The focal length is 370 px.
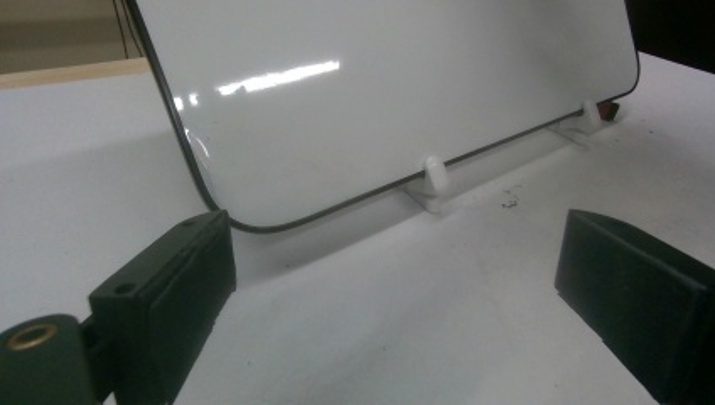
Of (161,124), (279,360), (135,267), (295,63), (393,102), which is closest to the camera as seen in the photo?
(135,267)

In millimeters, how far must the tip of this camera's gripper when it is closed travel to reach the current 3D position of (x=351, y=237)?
100

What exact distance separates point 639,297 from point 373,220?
6.27 inches

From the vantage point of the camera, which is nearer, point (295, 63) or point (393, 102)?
point (295, 63)

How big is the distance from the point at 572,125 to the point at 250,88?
265mm

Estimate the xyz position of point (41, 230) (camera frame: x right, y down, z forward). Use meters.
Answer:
(-0.173, 0.015, 0.198)

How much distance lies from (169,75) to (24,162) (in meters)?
0.159

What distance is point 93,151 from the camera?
0.820 ft

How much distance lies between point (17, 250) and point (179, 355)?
7.33 inches

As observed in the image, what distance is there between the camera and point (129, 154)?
25.0cm

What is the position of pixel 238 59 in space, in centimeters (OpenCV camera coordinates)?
(-5.5, -6.6, 17.0)

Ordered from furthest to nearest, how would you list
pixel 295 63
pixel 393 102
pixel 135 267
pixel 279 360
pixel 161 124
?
1. pixel 161 124
2. pixel 393 102
3. pixel 295 63
4. pixel 279 360
5. pixel 135 267

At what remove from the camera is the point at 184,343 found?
70mm

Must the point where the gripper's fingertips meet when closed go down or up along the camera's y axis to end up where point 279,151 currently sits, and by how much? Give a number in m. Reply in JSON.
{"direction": "up", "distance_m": 0.032}

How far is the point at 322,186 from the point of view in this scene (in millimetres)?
187

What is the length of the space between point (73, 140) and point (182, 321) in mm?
260

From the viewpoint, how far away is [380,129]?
0.203 metres

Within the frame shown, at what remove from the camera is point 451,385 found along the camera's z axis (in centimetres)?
15.5

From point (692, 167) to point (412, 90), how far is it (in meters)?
0.255

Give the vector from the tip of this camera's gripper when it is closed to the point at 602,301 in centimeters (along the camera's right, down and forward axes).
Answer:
(4.5, 1.4, -3.3)

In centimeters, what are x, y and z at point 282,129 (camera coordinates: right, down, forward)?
(-3.7, -3.6, 17.8)

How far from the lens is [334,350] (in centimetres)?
16.2

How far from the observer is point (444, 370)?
0.523 ft

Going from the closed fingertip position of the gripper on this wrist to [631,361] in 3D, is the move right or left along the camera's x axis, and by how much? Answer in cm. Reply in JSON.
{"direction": "right", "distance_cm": 4.6}

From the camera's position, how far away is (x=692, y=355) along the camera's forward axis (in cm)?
6.2

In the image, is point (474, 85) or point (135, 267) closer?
point (135, 267)

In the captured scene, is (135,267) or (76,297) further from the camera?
(76,297)
